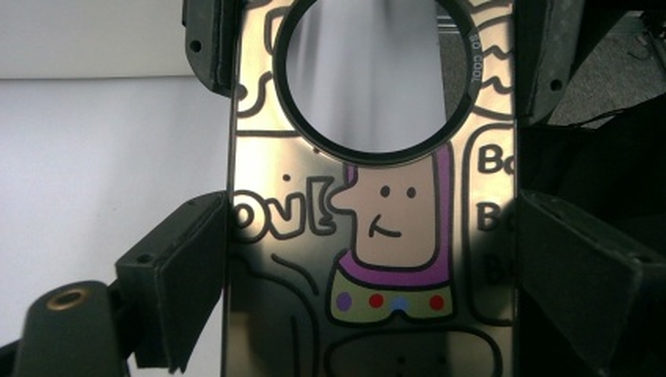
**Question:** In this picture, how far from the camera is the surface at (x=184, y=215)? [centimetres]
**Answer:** Roughly 7.7 centimetres.

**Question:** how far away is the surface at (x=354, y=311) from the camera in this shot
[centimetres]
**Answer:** The depth is 8.3 centimetres.

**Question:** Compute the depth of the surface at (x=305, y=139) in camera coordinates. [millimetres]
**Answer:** The depth is 86 millimetres.

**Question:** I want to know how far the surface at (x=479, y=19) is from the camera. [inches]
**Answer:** Roughly 3.4 inches from the viewpoint.

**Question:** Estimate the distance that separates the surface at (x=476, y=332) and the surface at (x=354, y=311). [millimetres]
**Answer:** About 30 millimetres.

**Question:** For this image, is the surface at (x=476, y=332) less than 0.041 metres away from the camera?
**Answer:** no

